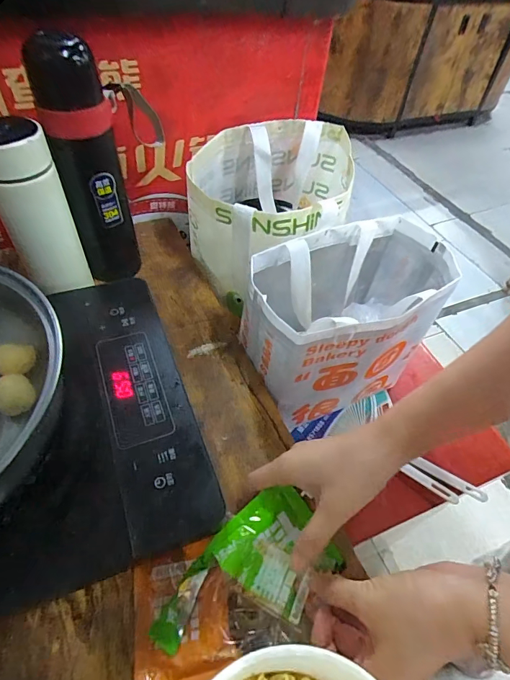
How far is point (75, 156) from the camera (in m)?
0.409
